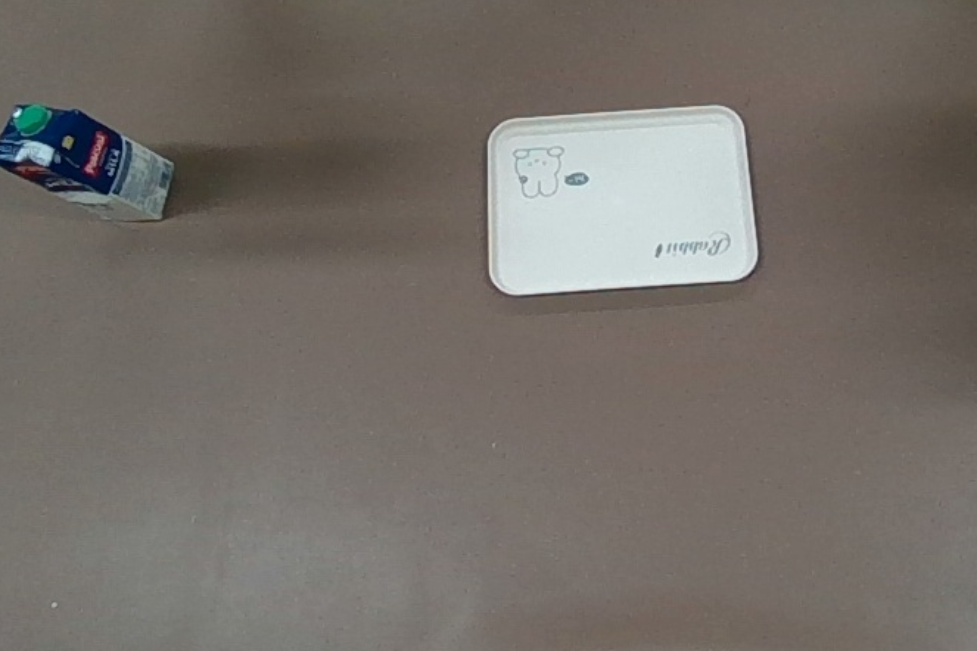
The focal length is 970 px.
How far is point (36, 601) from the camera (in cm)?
99.6
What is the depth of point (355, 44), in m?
1.219
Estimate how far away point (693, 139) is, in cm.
116.5
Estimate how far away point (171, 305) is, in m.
1.109
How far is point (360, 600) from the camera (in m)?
0.991
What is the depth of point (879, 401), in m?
1.050
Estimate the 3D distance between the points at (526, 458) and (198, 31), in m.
0.687
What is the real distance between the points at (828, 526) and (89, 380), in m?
0.821
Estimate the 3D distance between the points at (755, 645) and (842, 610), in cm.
9.7
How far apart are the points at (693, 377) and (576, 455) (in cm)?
15.1
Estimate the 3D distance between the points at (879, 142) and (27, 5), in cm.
109.4
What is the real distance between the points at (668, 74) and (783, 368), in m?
0.386
